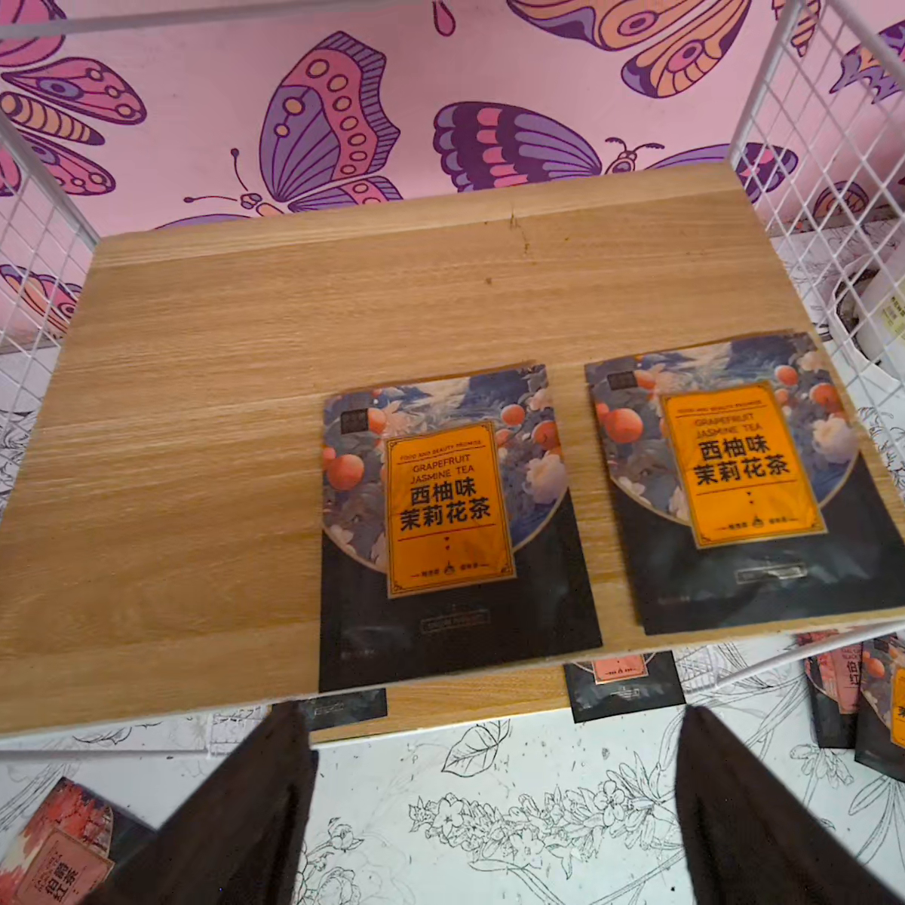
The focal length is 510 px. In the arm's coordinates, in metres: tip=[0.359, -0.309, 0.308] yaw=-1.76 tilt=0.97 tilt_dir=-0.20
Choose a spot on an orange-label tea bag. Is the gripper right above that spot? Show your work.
Orange-label tea bag: at (451, 548)
Going straight down, the gripper lands at: (489, 739)
Error right in the image ≈ -0.012 m
Error up in the image ≈ 0.048 m
Image right, in the arm's axes = (cos(yaw), sin(yaw)) = (cos(-1.76), sin(-1.76)) = (-0.188, -0.982)
Image up, in the arm's axes = (-sin(yaw), cos(yaw)) = (0.982, -0.188)
Move = error right × image right + error up × image up = -0.012 × (-0.188, -0.982) + 0.048 × (0.982, -0.188) = (0.049, 0.003) m
New position = tip + move = (0.359, -0.309) + (0.049, 0.003) = (0.408, -0.306) m
Distance to move = √(0.049² + 0.003²) = 0.049 m
Lined up (within 0.02 m)? 0.049 ≥ 0.02, so no
